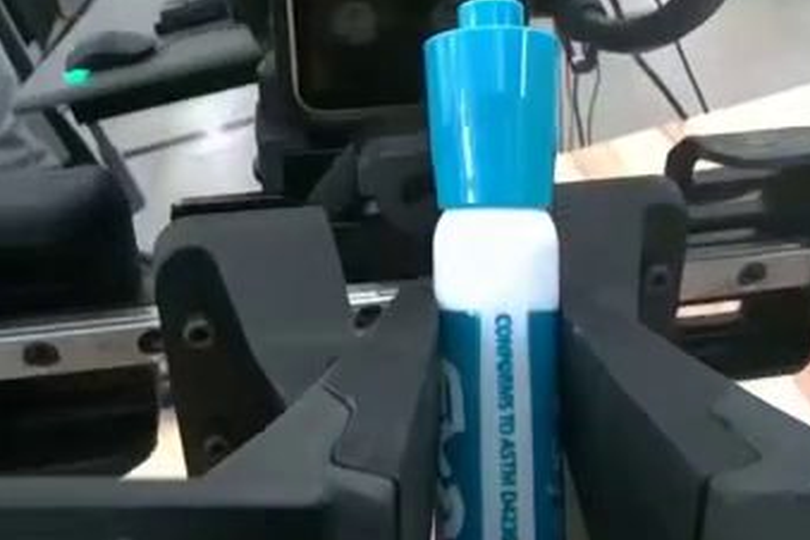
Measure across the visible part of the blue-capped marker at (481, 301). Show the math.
Physical span ≈ 1.4 cm
Edge pixels: (439, 302), (558, 300)
Span in pixels = sqrt((558 - 439)^2 + (302 - 300)^2) = 119 px
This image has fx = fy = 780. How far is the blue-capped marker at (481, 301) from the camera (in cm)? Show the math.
Depth = focal length * physical span / span in pixels = 780 * 1.4 / 119 = 9.2 cm
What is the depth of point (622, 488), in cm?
7.7
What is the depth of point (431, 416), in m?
0.08
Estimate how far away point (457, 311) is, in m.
0.09
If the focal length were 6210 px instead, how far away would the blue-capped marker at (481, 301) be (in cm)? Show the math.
Depth = focal length * physical span / span in pixels = 6210 * 1.4 / 119 = 73.1 cm
